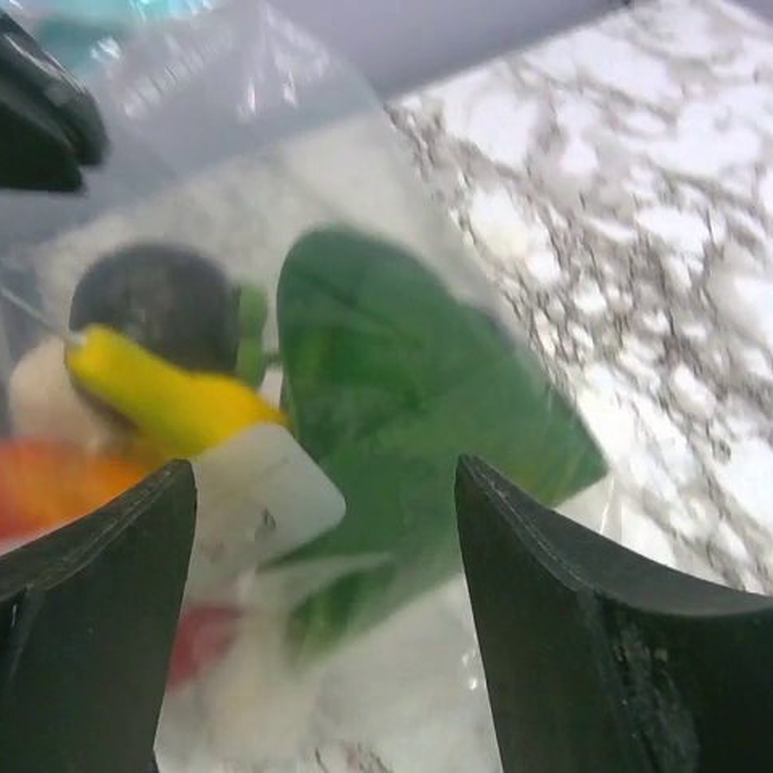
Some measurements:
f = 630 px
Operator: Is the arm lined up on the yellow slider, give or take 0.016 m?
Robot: No.
